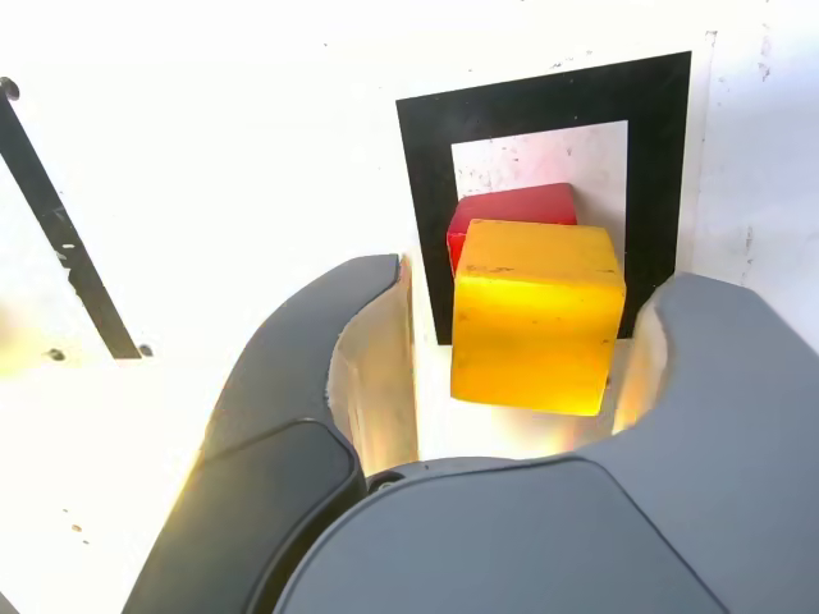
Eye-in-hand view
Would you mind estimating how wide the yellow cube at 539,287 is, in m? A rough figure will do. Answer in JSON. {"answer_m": 0.04}
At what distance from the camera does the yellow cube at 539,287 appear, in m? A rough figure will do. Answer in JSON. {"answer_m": 0.12}
